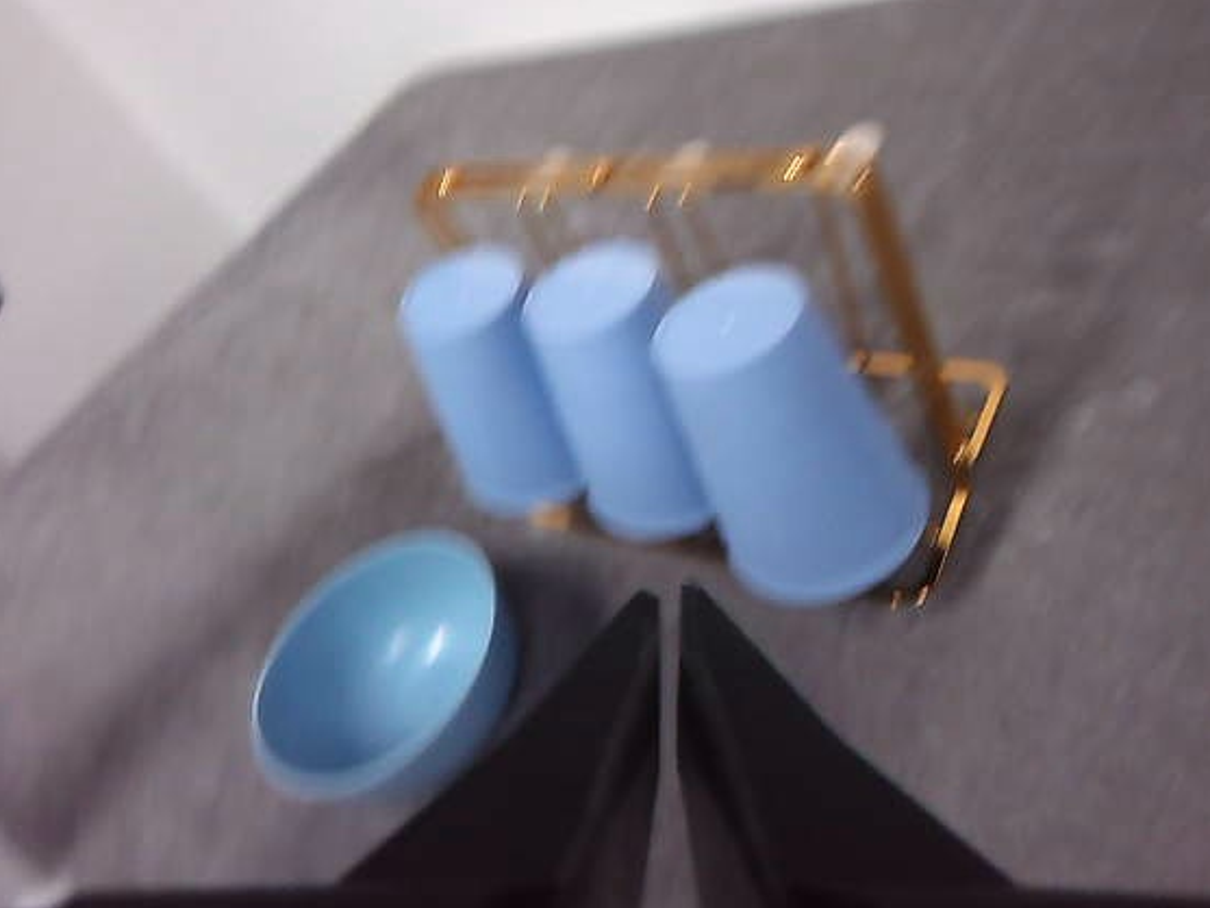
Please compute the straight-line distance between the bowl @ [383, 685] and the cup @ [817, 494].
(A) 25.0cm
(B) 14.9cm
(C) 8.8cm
(A) 25.0cm
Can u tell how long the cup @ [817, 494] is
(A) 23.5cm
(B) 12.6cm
(B) 12.6cm
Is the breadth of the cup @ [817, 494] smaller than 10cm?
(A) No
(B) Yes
(B) Yes
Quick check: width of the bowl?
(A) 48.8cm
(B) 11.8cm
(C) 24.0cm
(B) 11.8cm
